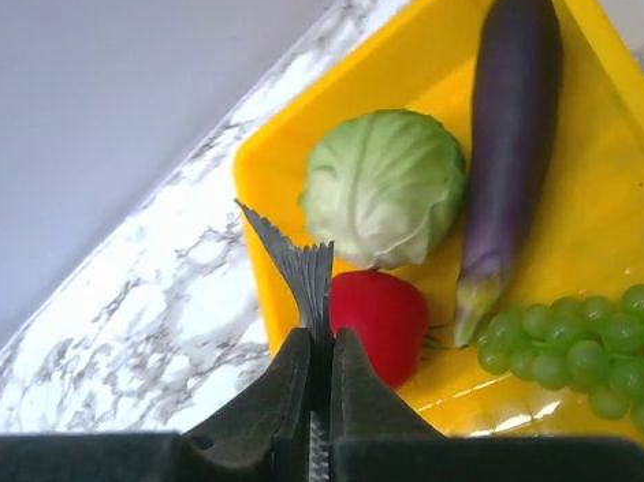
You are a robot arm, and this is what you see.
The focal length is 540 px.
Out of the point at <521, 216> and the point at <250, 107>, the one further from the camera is the point at <250, 107>.
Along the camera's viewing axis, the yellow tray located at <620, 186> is 0.275 m out.
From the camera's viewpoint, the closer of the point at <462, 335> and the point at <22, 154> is the point at <462, 335>.
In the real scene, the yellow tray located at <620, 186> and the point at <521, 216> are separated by 0.056 m, point to point.
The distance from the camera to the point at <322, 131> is 0.383 m.
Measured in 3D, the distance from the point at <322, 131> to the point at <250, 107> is 0.145 m.
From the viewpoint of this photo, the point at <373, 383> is 0.101 m away.
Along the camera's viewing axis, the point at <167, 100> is 0.501 m out.
